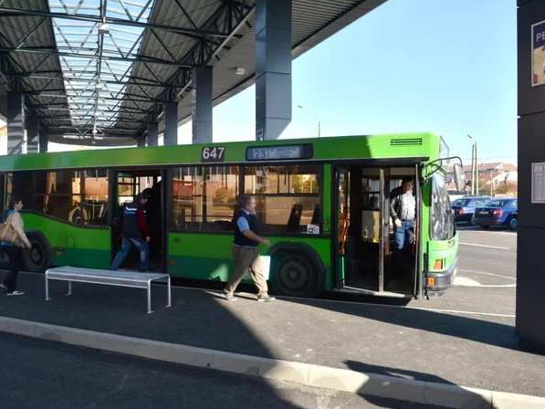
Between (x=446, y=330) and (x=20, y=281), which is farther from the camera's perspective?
(x=20, y=281)

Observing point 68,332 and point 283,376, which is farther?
point 68,332

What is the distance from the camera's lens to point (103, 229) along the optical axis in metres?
9.68

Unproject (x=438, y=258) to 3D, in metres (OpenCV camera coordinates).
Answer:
(2.68, 0.88, 7.37)

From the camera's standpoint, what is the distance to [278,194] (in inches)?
325

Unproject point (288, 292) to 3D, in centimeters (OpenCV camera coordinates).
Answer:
(30, 163, 836)

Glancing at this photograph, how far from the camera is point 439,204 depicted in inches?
300

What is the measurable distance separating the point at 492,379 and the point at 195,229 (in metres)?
5.82

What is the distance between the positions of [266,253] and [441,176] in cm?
338

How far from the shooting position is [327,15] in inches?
630

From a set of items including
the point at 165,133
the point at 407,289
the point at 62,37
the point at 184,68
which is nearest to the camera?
the point at 407,289

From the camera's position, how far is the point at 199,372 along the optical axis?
497cm

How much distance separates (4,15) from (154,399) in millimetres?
17556

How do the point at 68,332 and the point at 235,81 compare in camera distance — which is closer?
the point at 68,332

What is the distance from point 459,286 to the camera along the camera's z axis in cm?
981

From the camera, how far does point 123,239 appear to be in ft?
30.3

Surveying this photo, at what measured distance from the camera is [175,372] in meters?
4.99

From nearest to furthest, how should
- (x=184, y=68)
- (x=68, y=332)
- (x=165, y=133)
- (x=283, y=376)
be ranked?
(x=283, y=376), (x=68, y=332), (x=184, y=68), (x=165, y=133)

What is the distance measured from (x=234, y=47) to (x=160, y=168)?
1230cm

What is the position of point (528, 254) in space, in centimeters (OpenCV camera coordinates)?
(304, 59, 544)

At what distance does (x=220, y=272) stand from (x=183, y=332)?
2.75m

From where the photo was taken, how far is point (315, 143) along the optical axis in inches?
317

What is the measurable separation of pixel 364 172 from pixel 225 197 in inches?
107
